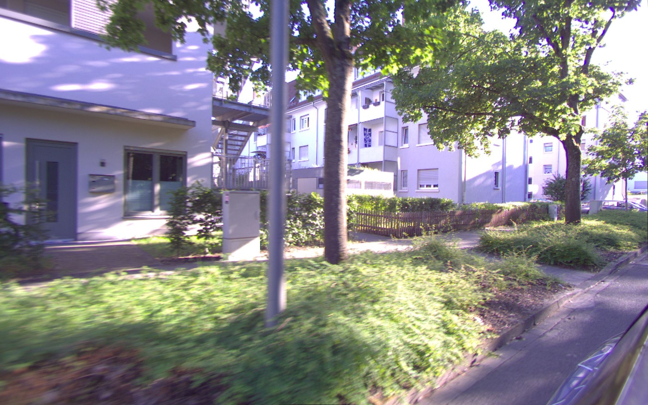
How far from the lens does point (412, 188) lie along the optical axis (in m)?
23.8

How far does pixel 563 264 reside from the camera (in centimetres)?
759

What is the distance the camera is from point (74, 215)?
876 centimetres

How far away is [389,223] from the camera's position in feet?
37.8

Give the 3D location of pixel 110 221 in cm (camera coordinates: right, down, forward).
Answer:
(-573, 62, 919)

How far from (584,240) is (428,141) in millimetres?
14760

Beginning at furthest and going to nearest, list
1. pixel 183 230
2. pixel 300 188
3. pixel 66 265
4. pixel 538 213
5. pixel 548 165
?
pixel 548 165, pixel 538 213, pixel 300 188, pixel 183 230, pixel 66 265

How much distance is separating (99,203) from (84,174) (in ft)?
2.62

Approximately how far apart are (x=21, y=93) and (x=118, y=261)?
4.99 metres

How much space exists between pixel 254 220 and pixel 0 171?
20.1 ft

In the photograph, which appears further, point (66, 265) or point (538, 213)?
point (538, 213)

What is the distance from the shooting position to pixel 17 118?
7939 millimetres

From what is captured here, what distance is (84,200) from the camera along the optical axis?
28.9 feet

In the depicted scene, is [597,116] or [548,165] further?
[548,165]

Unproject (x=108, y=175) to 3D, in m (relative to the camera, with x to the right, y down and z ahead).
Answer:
(-5.70, -0.61, 9.06)

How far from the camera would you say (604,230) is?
10.7 meters

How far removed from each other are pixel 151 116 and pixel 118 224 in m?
3.01

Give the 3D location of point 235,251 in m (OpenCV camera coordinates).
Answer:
(-1.79, 1.08, 7.09)

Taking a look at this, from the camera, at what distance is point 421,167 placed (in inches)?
914

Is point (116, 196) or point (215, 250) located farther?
point (116, 196)

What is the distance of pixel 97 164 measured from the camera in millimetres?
8969

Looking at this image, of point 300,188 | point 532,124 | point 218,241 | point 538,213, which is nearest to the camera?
point 218,241

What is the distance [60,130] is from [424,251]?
923 cm
